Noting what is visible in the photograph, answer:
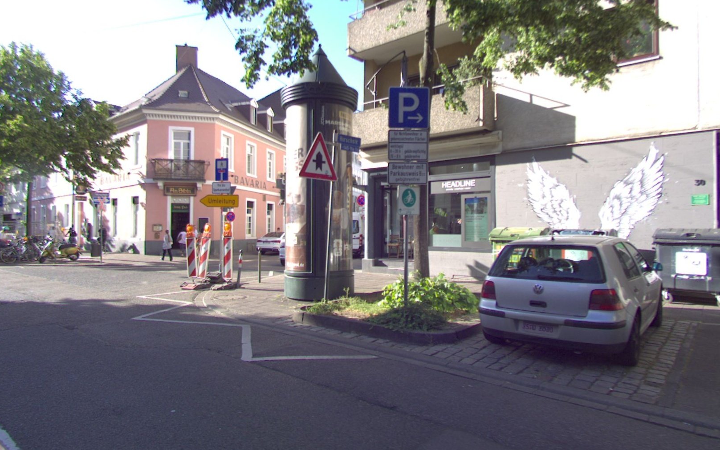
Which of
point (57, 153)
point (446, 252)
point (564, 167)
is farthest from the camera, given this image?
point (57, 153)

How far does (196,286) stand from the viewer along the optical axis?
1111cm

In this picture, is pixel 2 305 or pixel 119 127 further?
pixel 119 127

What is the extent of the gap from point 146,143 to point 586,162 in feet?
76.5

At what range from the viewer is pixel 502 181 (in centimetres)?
1206

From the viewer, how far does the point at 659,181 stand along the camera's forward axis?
9924 mm

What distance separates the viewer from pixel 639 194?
10.2 m

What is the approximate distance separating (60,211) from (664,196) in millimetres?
39222

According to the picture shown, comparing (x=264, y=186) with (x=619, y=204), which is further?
(x=264, y=186)

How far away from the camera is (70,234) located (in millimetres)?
33133

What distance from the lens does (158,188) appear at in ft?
83.3

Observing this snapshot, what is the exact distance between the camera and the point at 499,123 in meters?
12.2

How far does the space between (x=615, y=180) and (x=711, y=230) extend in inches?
87.9

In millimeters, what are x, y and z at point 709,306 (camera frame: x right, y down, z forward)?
(6378, 1451, 8448)

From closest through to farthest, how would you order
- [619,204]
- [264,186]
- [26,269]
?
[619,204] → [26,269] → [264,186]

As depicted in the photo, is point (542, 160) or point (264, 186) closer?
point (542, 160)

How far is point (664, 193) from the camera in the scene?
988cm

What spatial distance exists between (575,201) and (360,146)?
622cm

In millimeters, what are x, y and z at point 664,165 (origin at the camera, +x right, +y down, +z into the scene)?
(6528, -1244, 9876)

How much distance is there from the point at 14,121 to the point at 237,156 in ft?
39.9

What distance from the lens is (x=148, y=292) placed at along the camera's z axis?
10.6 meters

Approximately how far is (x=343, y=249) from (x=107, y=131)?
21.5 meters

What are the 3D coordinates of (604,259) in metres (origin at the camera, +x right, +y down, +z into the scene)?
(2.57, 0.35, 4.81)
